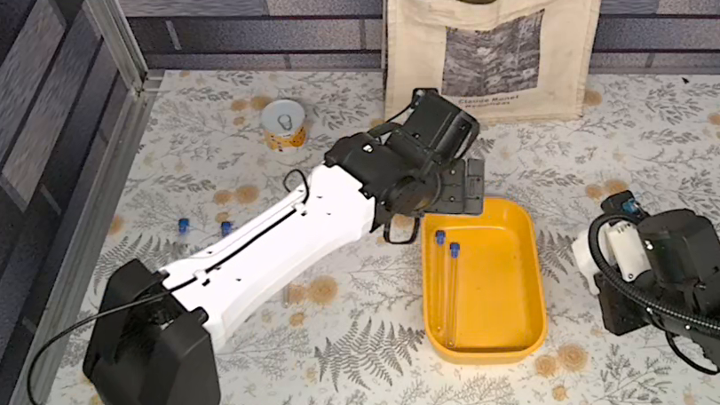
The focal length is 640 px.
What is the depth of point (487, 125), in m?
1.152
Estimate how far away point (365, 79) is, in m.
1.231
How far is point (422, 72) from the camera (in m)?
1.058
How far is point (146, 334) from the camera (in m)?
0.506
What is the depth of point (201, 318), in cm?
45.5
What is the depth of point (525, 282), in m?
0.951
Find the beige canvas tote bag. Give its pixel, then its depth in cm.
(490, 25), 95.0 cm
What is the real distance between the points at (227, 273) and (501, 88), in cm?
69.9
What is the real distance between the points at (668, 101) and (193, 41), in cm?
90.1
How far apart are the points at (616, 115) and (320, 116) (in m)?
0.539
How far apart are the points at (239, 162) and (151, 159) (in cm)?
15.2
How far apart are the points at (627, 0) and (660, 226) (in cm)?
64.6
